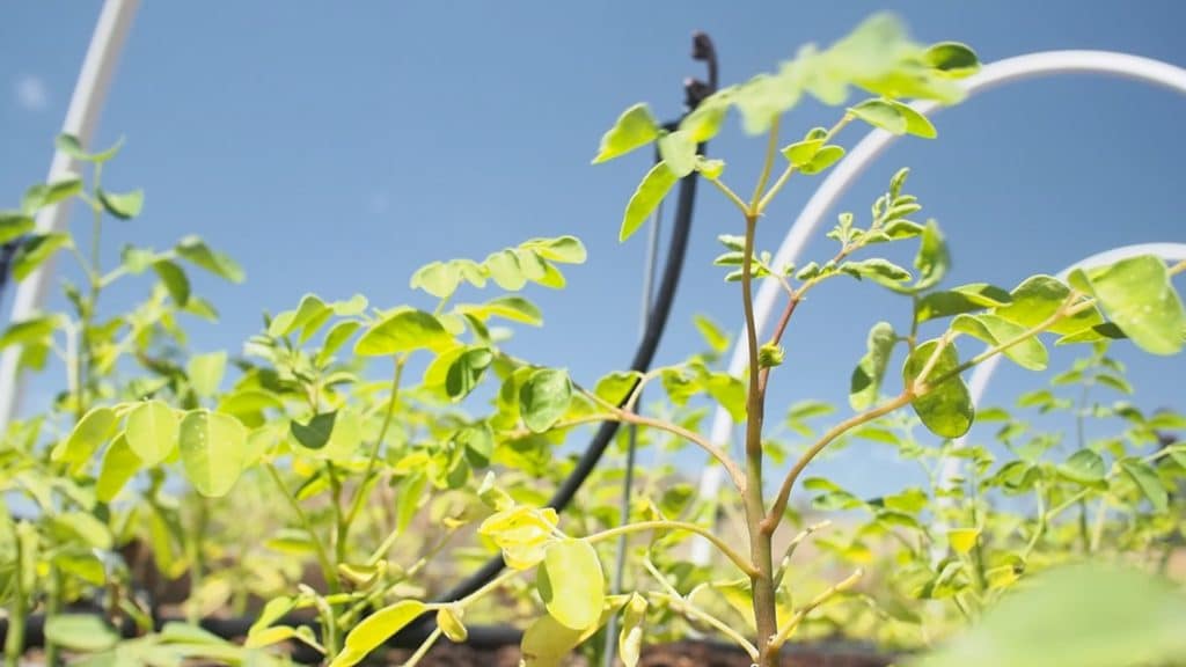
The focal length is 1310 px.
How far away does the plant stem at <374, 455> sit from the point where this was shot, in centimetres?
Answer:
approx. 36.3 centimetres
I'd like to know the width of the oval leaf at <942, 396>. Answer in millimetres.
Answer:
approx. 12 millimetres
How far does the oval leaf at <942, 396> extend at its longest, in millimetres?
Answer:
approx. 21 millimetres
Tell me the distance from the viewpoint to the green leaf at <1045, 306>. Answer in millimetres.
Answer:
approx. 274 millimetres
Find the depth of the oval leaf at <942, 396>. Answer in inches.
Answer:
approx. 11.1 inches
